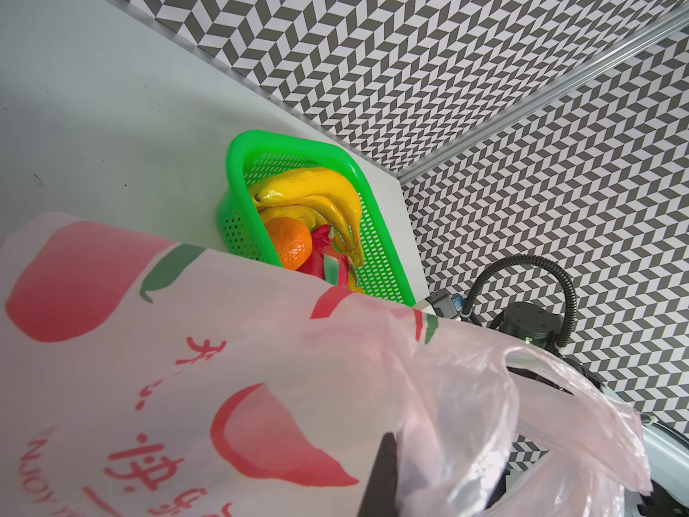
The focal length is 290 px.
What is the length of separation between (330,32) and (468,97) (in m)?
0.357

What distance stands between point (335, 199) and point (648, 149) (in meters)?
0.709

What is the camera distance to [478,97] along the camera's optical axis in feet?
2.198

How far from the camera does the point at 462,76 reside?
60.4 cm

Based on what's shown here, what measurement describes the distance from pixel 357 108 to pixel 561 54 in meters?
0.452

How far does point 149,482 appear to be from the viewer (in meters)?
0.116

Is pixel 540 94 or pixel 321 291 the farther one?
pixel 540 94

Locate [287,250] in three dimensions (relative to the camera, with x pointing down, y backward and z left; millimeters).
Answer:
(-5, -337, 60)

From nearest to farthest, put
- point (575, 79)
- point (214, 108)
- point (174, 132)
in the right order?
point (174, 132)
point (214, 108)
point (575, 79)

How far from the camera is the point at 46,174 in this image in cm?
29.1

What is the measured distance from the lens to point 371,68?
55.5 centimetres

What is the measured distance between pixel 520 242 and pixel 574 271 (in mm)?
141

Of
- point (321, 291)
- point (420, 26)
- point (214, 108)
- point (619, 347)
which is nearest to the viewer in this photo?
point (321, 291)

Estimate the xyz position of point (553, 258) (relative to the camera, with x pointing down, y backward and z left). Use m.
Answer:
(-0.002, -0.667, -0.534)

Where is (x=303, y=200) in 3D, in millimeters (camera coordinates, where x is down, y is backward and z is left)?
(-65, -385, 47)

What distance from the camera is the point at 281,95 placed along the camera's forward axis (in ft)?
1.893

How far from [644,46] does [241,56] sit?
819 mm

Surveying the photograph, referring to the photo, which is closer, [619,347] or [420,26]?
[420,26]

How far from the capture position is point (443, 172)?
85.7cm

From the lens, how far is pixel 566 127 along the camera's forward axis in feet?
2.175

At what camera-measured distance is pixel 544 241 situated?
68.2cm

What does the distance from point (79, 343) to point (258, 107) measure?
473 mm

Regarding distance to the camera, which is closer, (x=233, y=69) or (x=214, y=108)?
(x=214, y=108)
